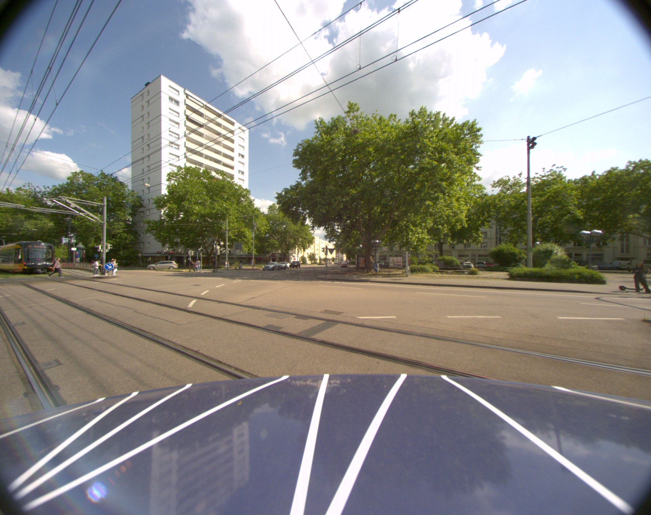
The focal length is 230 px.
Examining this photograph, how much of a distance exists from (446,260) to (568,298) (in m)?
26.5

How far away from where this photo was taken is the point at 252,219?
161ft

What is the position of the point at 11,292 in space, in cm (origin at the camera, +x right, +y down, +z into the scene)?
(-1634, 167, 1185)

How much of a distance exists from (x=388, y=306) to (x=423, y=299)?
290cm

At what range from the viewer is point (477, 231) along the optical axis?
1729 inches

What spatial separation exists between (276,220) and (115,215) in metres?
37.0

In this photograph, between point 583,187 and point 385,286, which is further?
point 583,187

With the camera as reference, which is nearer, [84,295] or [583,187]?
[84,295]

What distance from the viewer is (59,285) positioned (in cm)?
1508

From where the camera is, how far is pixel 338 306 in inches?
340

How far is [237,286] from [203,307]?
6224mm

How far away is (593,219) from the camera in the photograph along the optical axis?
3874 cm

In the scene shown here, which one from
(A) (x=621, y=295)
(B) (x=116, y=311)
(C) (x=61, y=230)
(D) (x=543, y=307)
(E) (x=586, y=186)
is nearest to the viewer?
(B) (x=116, y=311)

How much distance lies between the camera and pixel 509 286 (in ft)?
51.7

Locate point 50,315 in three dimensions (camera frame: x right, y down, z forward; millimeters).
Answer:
(-8441, 1682, 6972)

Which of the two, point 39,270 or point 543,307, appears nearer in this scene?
point 543,307

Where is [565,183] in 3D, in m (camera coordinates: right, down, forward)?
(38.78, -12.45, 37.15)

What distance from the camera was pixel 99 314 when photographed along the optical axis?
701 centimetres

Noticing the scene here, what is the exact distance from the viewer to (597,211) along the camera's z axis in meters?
35.8

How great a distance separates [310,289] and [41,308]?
34.8 feet

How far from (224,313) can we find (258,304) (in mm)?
1707

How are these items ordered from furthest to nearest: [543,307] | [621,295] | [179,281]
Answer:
[179,281]
[621,295]
[543,307]

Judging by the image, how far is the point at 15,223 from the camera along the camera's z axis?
51340 mm
